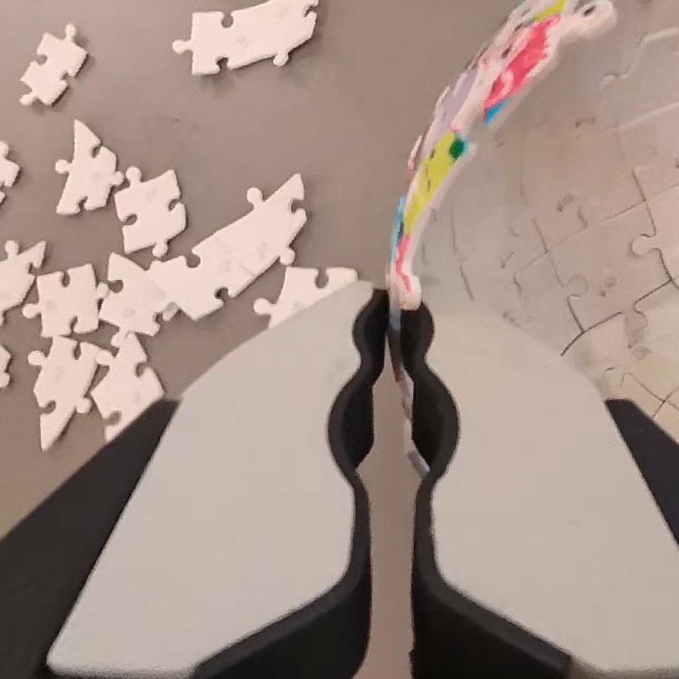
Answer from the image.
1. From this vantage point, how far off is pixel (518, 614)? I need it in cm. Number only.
6.6
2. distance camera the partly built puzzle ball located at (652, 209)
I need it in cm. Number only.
17.3
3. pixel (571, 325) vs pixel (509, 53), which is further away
pixel (571, 325)
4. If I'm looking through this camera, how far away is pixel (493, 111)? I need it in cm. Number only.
9.6
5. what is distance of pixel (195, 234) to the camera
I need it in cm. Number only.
26.7
